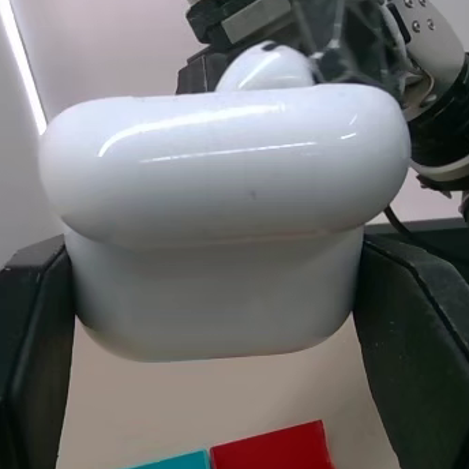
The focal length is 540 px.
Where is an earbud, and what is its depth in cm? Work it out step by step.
Position in the image: (270, 66)
Opposite edges: (228, 68), (308, 64)
Apparent size = sqrt((308 - 228)^2 + (68 - 64)^2) = 80 px
Real size ≈ 1.3 cm
Distance from the camera = focal length * real size / apparent size = 540 * 1.3 / 80 = 8.8 cm
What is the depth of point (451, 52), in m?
0.26
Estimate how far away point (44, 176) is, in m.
0.08
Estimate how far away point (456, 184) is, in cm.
30.4
